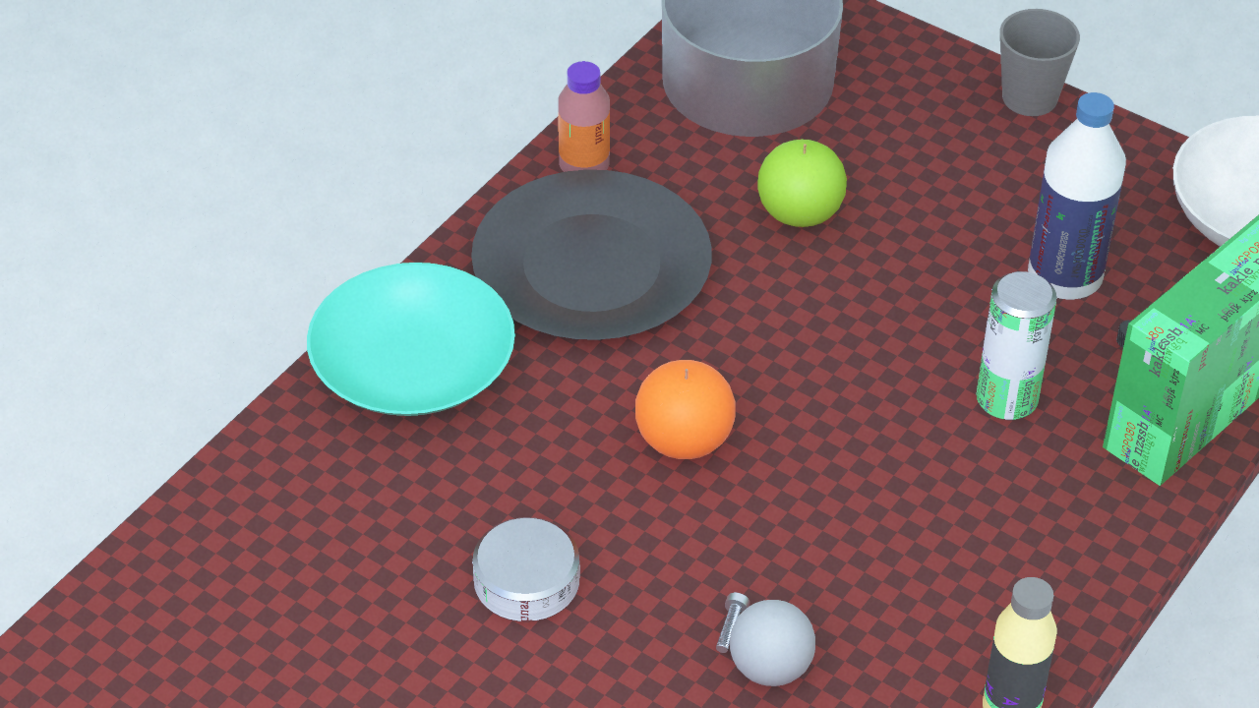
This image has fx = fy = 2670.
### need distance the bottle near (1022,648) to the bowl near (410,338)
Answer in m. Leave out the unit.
0.64

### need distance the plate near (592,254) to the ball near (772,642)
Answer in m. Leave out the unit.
0.50

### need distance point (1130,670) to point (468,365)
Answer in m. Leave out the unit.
1.12

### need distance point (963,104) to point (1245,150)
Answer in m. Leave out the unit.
0.27

